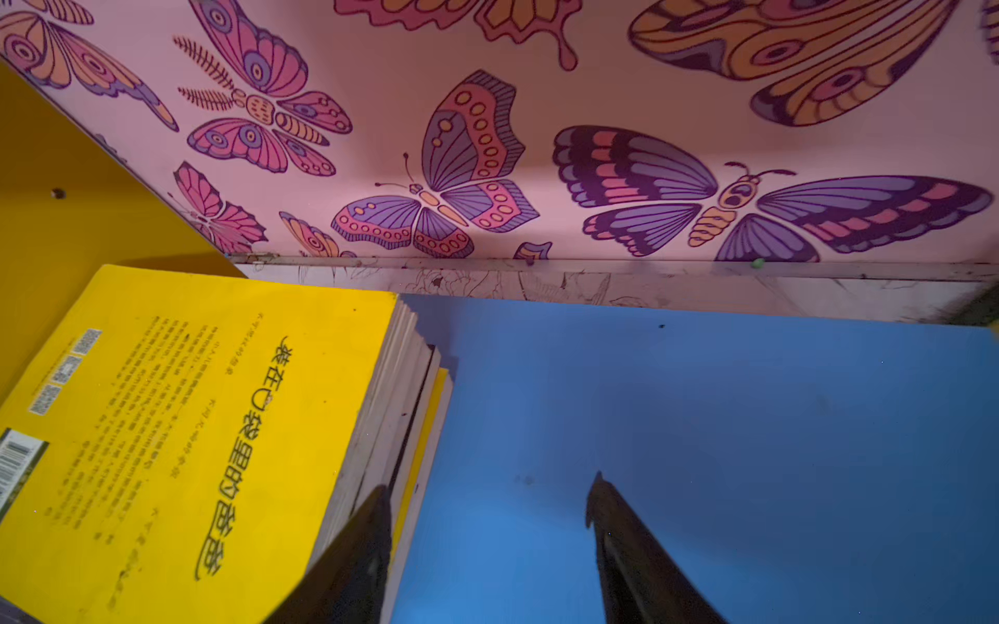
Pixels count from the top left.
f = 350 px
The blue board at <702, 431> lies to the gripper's right.
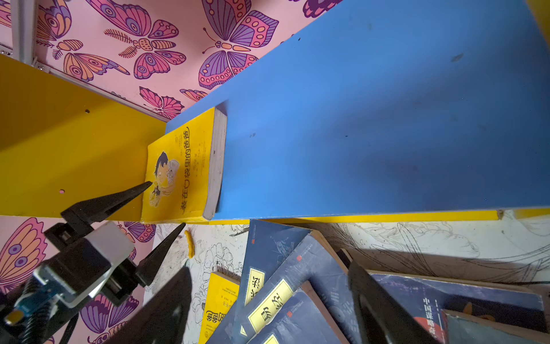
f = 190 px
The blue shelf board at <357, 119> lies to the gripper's right.
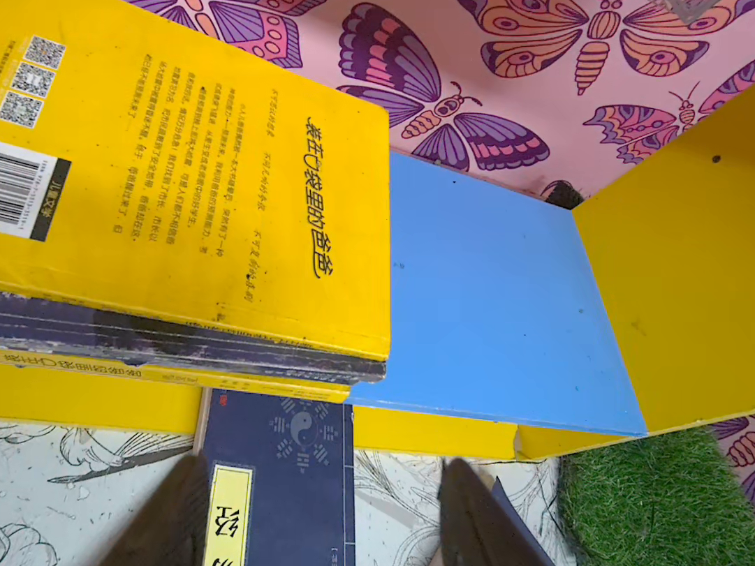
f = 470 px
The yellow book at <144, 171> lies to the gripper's left.
